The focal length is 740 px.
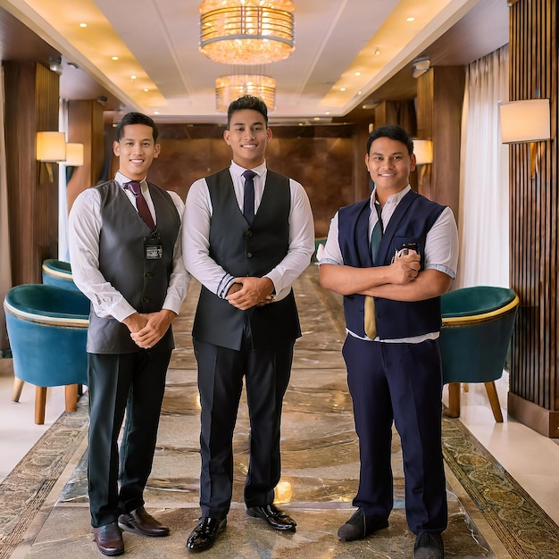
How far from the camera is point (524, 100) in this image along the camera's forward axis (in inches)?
191

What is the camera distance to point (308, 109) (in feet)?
50.2

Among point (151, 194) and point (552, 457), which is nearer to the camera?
point (151, 194)

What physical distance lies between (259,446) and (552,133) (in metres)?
2.95

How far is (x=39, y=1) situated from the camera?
23.8ft

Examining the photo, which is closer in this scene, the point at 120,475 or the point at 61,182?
the point at 120,475

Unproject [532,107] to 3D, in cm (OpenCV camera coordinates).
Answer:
(163, -111, 475)

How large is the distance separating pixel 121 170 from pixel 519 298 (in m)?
3.27

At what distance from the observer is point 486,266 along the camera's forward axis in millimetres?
7879

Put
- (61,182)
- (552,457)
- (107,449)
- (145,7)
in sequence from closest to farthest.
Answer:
1. (107,449)
2. (552,457)
3. (145,7)
4. (61,182)

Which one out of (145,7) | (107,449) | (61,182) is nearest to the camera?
(107,449)

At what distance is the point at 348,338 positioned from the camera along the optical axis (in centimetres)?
304

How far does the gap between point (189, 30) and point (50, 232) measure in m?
2.73

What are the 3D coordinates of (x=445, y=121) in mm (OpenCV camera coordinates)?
(1918, -1825, 8516)

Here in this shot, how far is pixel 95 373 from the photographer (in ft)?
9.59

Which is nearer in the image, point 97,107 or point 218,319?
point 218,319

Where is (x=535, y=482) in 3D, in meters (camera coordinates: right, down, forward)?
(1.38, 1.09, 3.96)

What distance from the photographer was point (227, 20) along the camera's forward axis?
686 centimetres

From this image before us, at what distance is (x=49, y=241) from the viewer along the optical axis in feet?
26.0

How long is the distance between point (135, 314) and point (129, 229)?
0.33 meters

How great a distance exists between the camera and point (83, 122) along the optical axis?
10836 mm

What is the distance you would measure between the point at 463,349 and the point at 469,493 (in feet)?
4.18

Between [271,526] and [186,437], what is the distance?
5.06 feet
